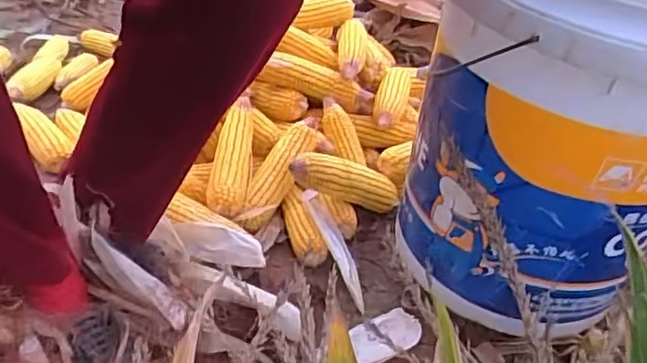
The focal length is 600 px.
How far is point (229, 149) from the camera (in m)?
0.811
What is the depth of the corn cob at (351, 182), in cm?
83.9
